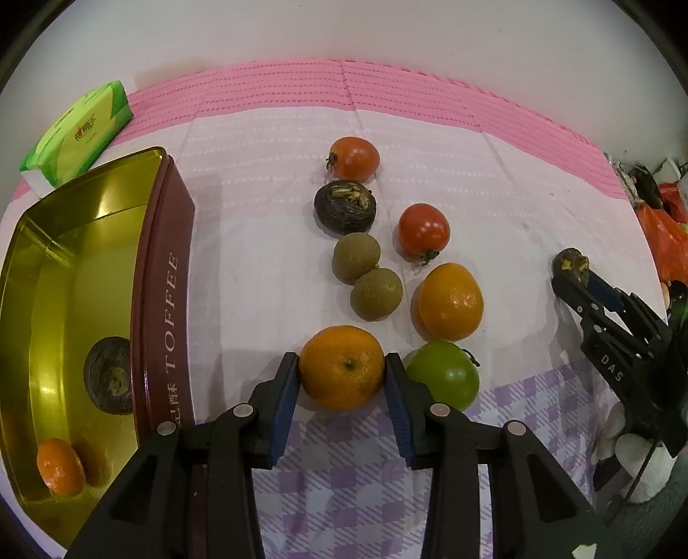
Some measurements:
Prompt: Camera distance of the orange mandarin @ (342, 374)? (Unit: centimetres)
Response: Approximately 10 centimetres.

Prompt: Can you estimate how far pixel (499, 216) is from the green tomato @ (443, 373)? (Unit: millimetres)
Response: Approximately 150 millimetres.

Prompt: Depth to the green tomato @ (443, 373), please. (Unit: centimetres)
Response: Approximately 10 centimetres.

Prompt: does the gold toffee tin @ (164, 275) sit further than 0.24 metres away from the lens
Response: Nope.

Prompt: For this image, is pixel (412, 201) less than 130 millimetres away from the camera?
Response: Nope.

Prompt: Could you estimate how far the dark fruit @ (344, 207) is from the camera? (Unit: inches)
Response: Approximately 5 inches.

